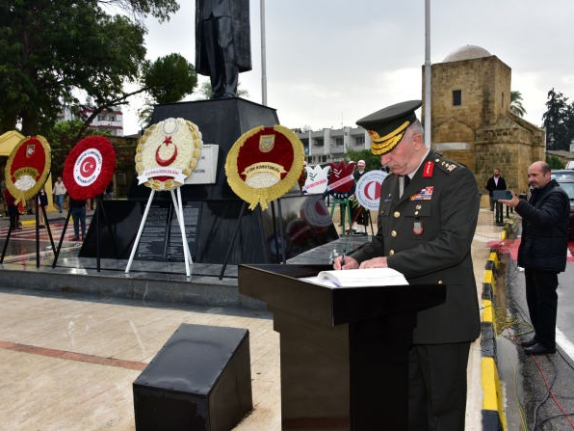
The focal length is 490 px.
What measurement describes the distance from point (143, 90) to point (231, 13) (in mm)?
21215

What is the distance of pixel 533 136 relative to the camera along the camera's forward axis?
121ft

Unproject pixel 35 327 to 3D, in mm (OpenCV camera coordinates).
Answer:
(-2611, 1159, 5160)

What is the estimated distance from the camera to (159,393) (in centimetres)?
283

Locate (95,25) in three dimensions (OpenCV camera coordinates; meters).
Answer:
(-8.72, -8.66, 22.66)

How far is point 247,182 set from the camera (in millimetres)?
6162

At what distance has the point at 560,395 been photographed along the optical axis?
3.88 meters

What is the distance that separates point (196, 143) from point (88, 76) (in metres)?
20.3

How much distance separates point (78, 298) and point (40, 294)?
66 centimetres

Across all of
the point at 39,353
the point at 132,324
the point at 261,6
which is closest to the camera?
the point at 39,353

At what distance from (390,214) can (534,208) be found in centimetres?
252

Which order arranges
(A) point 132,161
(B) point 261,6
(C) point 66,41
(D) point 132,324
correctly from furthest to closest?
(A) point 132,161
(C) point 66,41
(B) point 261,6
(D) point 132,324

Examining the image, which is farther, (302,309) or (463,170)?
(463,170)

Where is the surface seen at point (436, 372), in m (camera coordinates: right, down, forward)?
(0.70, 0.73, 2.28)

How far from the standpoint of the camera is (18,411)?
130 inches

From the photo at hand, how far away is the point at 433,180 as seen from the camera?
2.29 metres

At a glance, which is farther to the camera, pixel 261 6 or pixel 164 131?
pixel 261 6

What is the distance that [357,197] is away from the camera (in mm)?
9594

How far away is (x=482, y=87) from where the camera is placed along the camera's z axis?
3460 centimetres

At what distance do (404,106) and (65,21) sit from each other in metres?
24.0

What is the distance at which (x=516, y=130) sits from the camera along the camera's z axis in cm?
3348

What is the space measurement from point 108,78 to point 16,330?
75.3 ft

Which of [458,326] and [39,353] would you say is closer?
[458,326]
